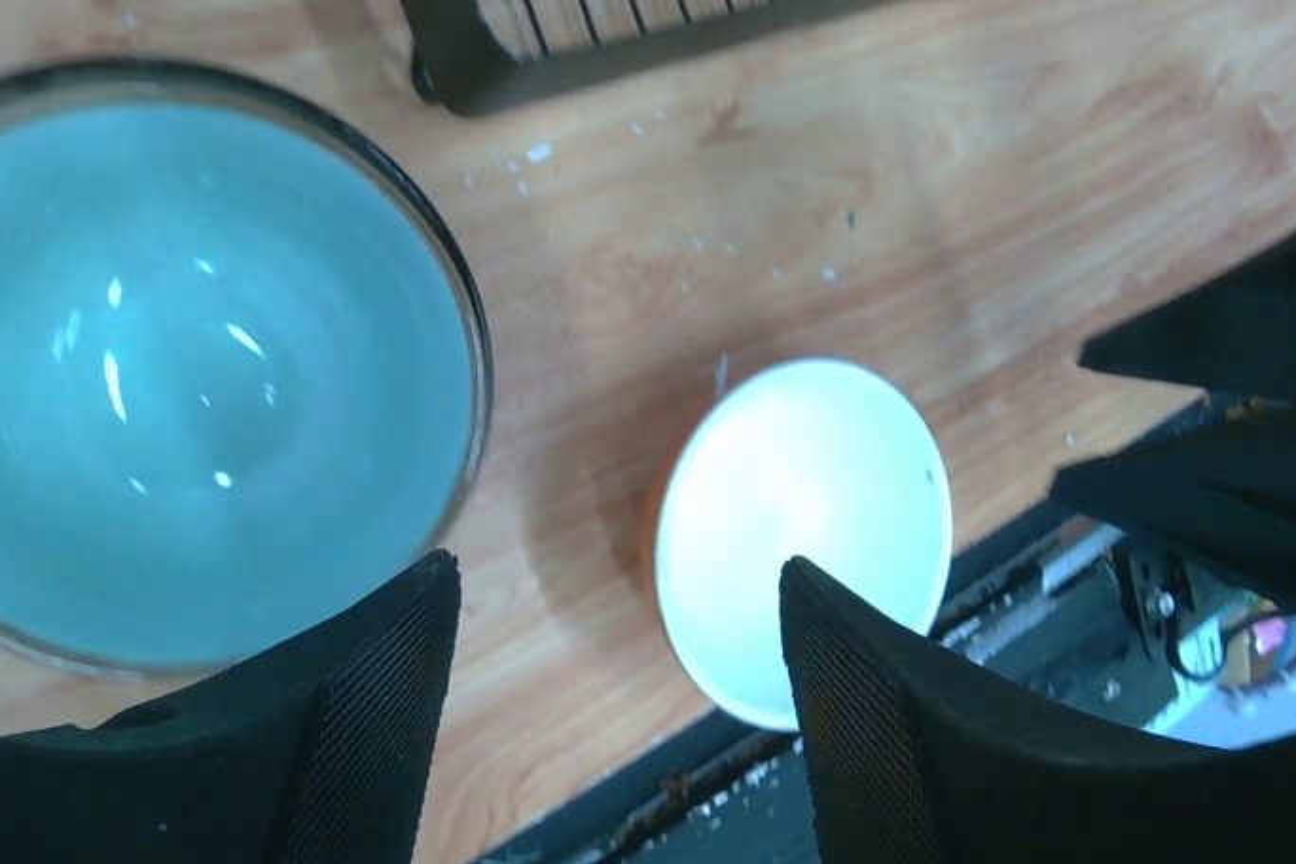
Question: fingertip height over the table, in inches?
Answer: Approx. 5.0 inches

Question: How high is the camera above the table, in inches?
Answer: Approx. 10.3 inches

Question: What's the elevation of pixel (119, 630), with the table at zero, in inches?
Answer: Approx. 2.7 inches

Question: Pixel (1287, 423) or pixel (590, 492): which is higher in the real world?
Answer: Pixel (1287, 423)

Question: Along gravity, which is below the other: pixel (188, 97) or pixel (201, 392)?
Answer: Pixel (201, 392)

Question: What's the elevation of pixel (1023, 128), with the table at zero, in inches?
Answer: Approx. 0.0 inches

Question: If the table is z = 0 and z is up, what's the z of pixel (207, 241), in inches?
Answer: Approx. 1.8 inches

